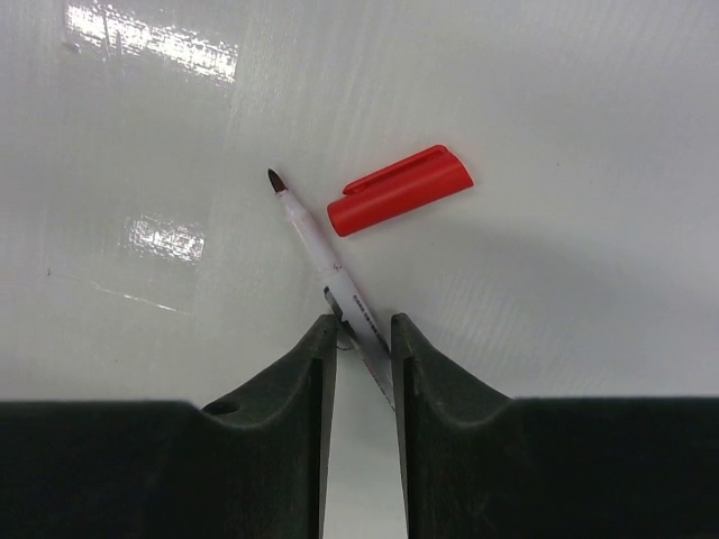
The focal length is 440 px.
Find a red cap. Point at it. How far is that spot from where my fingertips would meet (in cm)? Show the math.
Where the fingertips would meet: at (363, 322), depth ~ 15.0 cm
Red cap: at (433, 174), depth ~ 12.5 cm
Forward = object depth - fingertip depth = 12.5 - 15.0 = -2.5 cm
Right of the fingertips ~ 2.0 cm
Down from the fingertips ~ -4.4 cm
Straight-line distance = sqrt(forward**2 + right**2 + down**2) = sqrt((-2.5)**2 + 2.0**2 + (-4.4)**2) = 5.4 cm
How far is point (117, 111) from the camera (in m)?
0.12
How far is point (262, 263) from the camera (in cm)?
14.3
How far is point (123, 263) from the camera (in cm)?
14.3
